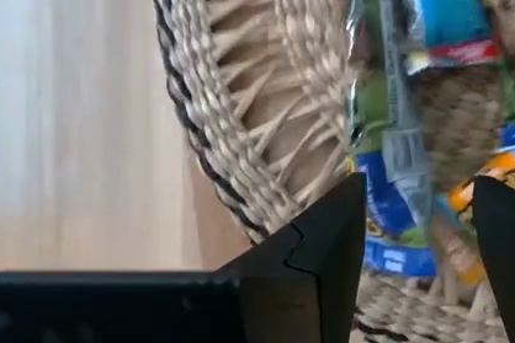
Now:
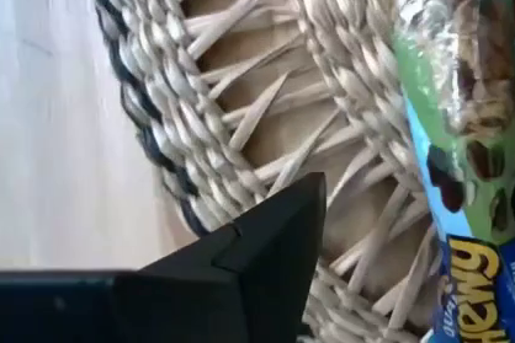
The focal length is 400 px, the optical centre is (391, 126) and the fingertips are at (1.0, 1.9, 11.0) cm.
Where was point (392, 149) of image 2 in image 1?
[336, 119]
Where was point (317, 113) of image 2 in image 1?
[290, 95]
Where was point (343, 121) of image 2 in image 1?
[307, 100]
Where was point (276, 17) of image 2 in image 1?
[269, 35]
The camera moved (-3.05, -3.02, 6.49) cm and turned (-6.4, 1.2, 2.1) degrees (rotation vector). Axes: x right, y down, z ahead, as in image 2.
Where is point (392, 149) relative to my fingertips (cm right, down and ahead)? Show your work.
Same point in image 1: (336, 119)
Lens distortion: small
Without the rotation = (336, 119) rotated by (6.4, -1.2, -2.1) degrees = (326, 76)
Disparity in y = 76 - 149 = -73 px
Pixels from centre = 76 - 126 = -50 px
Depth = (focal length * move down - pixels from centre * move ahead) / disparity = (400 * (-3.02) - (-50) * 6.49) / (-73) = (-1208 - (-324.5)) / (-73) = -883.5 / (-73) = 12.1 cm
Right of the camera = (x - centre x) * depth / focal length = (392 - 391) * 12.1 / 400 = 0.0 cm
Down from the camera = (y - centre y) * depth / focal length = (149 - 126) * 12.1 / 400 = 0.7 cm
From the fingertips = (right, down, depth) - fingertips = (0.0, 0.7, 12.1) - (1.0, 1.9, 11.0) = (-1.0, -1.2, 1.1) cm
Between the fingers? maybe
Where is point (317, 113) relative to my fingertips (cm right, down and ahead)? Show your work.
Same point in image 1: (290, 95)
Lens distortion: small
Without the rotation = (290, 95) rotated by (6.4, -1.2, -2.1) degrees = (278, 53)
Disparity in y = 53 - 113 = -60 px
Pixels from centre = 53 - 126 = -73 px
Depth = (focal length * move down - pixels from centre * move ahead) / disparity = (400 * (-3.02) - (-73) * 6.49) / (-60) = (-1208 - (-473.77)) / (-60) = -734.23 / (-60) = 12.2 cm
Right of the camera = (x - centre x) * depth / focal length = (317 - 391) * 12.2 / 400 = -2.3 cm
Down from the camera = (y - centre y) * depth / focal length = (113 - 126) * 12.2 / 400 = -0.4 cm
From the fingertips = (right, down, depth) - fingertips = (-2.3, -0.4, 12.2) - (1.0, 1.9, 11.0) = (-3.3, -2.3, 1.2) cm
Between the fingers? no
